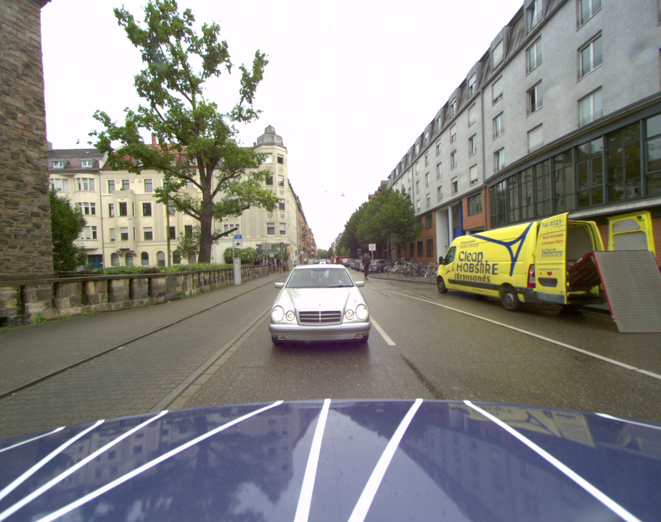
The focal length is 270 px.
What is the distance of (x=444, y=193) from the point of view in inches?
1236

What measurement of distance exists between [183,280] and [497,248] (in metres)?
11.6

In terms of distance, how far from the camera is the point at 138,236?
40.1 metres

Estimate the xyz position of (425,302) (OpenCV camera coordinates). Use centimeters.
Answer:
(362, 156, 1029)

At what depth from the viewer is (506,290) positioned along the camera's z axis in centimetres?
811

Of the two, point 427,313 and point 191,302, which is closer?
point 427,313

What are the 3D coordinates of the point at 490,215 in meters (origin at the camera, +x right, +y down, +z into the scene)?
(13.47, -3.84, 22.90)

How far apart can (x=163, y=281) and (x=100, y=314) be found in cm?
209

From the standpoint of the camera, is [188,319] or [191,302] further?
[191,302]

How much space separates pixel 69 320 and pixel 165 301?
2968mm

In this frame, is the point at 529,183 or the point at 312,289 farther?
the point at 529,183

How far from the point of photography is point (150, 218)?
4021cm

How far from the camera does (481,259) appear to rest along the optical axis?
897cm

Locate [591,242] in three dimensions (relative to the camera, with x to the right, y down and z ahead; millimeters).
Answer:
(6773, -483, 7081)

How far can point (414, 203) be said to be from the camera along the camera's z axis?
136 ft

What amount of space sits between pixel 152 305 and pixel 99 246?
41.9 meters

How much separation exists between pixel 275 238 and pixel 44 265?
30993mm

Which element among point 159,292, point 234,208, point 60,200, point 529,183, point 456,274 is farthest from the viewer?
point 234,208

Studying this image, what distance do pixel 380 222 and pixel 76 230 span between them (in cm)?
2936

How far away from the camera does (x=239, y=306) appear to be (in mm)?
10121

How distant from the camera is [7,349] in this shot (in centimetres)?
509

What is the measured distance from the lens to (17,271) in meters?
8.58

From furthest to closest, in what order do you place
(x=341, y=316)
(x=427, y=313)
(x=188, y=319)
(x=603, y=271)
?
(x=427, y=313), (x=188, y=319), (x=603, y=271), (x=341, y=316)
